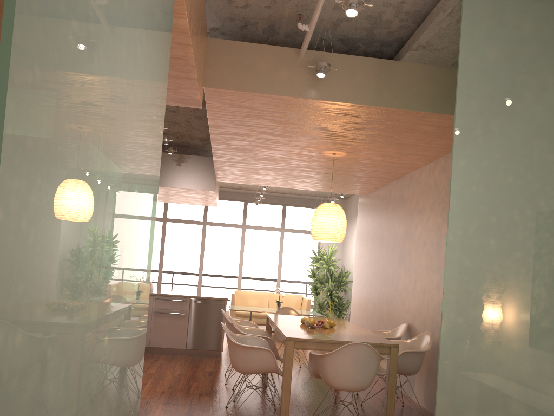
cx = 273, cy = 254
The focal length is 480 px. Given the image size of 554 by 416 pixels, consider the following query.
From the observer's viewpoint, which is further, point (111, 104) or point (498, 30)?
point (498, 30)

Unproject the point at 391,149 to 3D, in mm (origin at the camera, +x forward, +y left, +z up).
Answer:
(5177, -1279, 1139)

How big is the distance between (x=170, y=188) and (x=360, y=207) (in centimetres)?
335

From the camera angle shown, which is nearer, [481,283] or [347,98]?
[481,283]

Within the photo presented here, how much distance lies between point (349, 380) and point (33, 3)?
146 inches

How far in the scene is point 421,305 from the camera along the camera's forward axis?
557 cm

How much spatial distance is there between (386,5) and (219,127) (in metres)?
2.00

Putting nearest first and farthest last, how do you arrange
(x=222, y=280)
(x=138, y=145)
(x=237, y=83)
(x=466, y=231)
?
(x=138, y=145), (x=466, y=231), (x=237, y=83), (x=222, y=280)

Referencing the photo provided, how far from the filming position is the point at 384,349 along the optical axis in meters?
4.29

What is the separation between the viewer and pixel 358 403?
17.3 ft

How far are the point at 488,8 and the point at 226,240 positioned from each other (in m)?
9.89

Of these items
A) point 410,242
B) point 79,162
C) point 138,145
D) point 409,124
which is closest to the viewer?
point 79,162

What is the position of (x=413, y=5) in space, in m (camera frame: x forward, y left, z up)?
(3.49, -1.02, 1.82)

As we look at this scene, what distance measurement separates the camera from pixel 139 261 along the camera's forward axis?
1625 millimetres

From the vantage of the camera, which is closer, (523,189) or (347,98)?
(523,189)

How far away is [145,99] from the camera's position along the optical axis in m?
1.51

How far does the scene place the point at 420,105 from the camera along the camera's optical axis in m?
3.96

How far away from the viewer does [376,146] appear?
16.8ft

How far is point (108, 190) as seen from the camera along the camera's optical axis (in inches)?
45.3

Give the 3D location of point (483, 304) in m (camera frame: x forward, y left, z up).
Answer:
(2.87, -1.26, -0.30)

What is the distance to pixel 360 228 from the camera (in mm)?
8442

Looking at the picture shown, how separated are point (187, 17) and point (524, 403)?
9.49 feet

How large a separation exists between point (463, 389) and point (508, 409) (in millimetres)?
311
